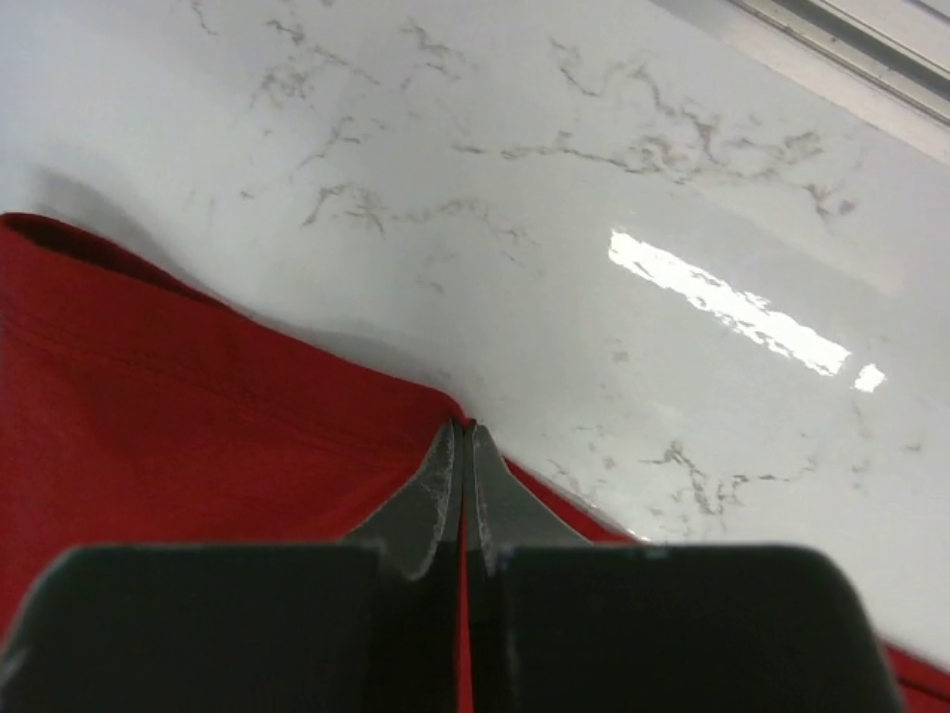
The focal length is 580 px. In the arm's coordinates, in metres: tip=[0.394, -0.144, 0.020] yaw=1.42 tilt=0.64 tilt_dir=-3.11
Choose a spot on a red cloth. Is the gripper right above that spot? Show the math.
Red cloth: pixel (164, 419)
Going straight down, the gripper lands at: (468, 428)
Gap right in the image ~ -0.081 m
Gap up in the image ~ 0.003 m
Image right, in the arm's axes = (cos(yaw), sin(yaw)) = (cos(1.42), sin(1.42)) = (0.150, 0.989)
Image up, in the arm's axes = (-sin(yaw), cos(yaw)) = (-0.989, 0.150)
Move = gap right * image right + gap up * image up = -0.081 * (0.150, 0.989) + 0.003 * (-0.989, 0.150) = (-0.015, -0.080) m
New position = tip + move = (0.394, -0.144) + (-0.015, -0.080) = (0.379, -0.224) m
Length of the move = sqrt((-0.015)**2 + (-0.080)**2) = 0.081 m
Lined up (within 0.02 m)? 0.081 >= 0.02, so no
